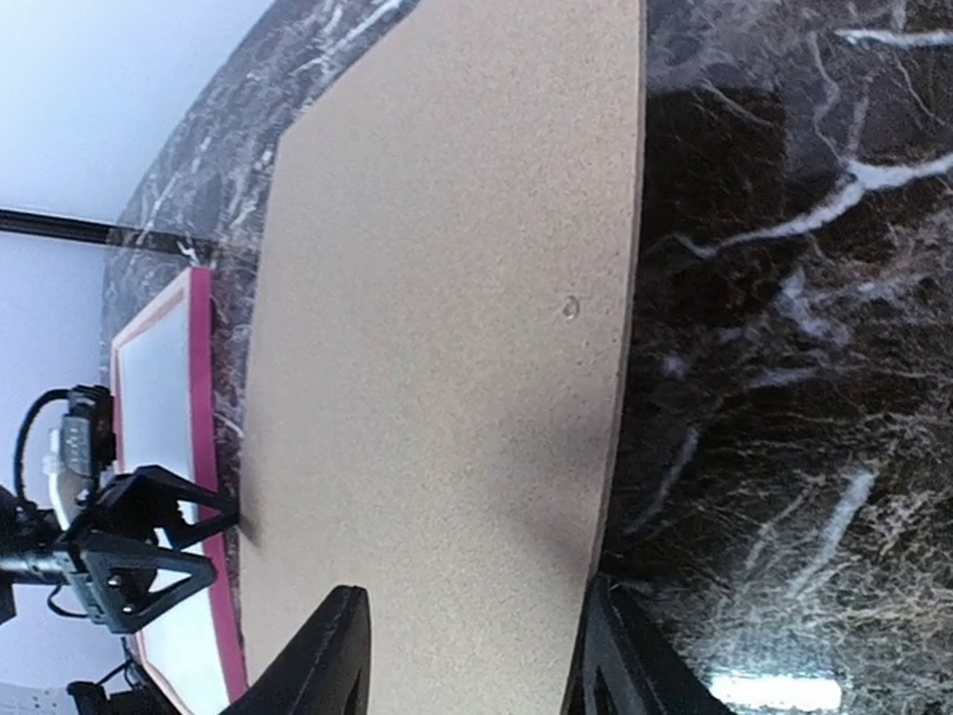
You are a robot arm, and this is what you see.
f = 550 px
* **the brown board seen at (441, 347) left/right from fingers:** 0.010 metres to the left
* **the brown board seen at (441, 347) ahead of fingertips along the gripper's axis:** 0.077 metres
